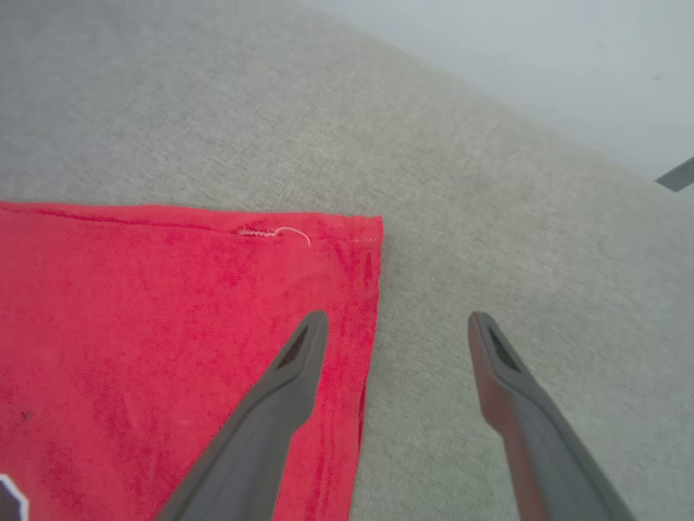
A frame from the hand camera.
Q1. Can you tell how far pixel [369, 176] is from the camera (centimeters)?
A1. 22.1

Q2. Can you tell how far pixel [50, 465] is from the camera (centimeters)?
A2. 18.0

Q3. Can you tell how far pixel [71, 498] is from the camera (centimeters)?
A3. 17.6

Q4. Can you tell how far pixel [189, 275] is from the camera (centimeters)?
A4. 20.1

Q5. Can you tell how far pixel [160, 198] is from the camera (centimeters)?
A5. 21.4

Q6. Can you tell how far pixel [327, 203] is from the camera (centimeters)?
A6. 21.5

